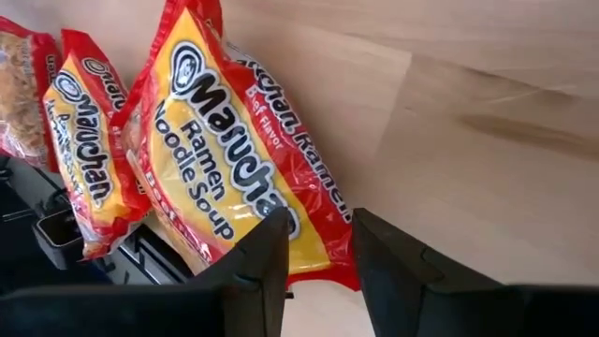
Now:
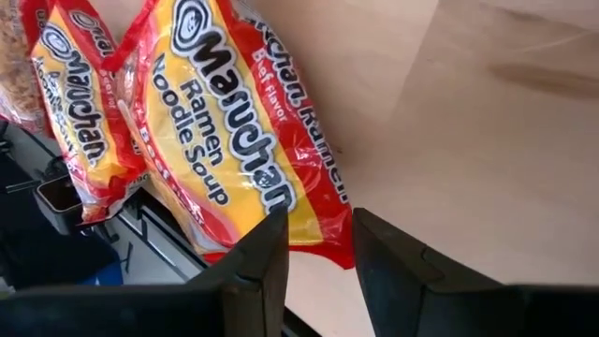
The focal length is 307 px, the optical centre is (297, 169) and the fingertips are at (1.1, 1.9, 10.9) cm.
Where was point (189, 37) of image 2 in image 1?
[186, 82]
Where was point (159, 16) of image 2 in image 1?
[158, 69]
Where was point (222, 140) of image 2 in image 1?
[223, 175]
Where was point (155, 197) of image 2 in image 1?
[158, 234]
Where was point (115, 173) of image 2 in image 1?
[120, 214]
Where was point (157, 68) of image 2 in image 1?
[159, 114]
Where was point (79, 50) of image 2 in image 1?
[88, 93]
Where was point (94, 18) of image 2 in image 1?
[105, 63]
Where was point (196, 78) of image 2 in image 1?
[194, 118]
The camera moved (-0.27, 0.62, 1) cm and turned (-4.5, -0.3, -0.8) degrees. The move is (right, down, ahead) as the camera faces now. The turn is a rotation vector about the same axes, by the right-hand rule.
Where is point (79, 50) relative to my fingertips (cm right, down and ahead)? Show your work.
Match in image 1: (88, 93)
Lens distortion: small, but the point shifts too little to triangulate reliably
Depth ≈ 18.1 cm
Right of the camera ≈ -13.1 cm
Down from the camera ≈ -7.2 cm
Offset = (right, down, depth) − fingertips = (-13.1, -7.2, 18.1) − (1.1, 1.9, 10.9) = (-14.2, -9.1, 7.2) cm
Between the fingers? no
